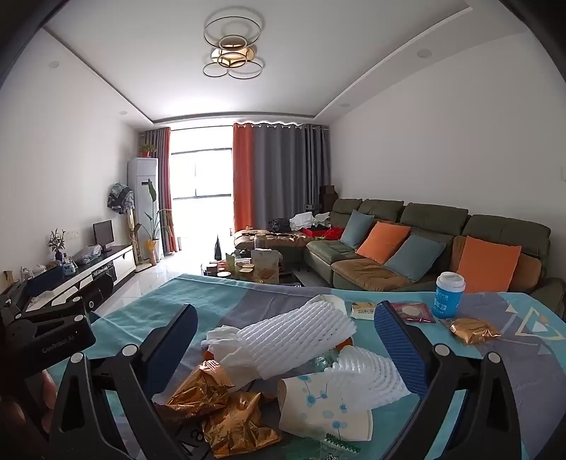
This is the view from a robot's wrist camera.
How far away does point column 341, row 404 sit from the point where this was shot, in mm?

Its depth is about 146 mm.

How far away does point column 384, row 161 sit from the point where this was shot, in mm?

Its depth is about 2223 mm.

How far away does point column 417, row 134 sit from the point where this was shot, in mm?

Its depth is about 1637 mm.

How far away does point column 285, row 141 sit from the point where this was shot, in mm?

Its depth is about 3500 mm.

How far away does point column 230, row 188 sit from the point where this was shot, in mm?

Its depth is about 3658 mm.

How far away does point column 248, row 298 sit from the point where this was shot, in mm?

Its depth is about 408 mm.

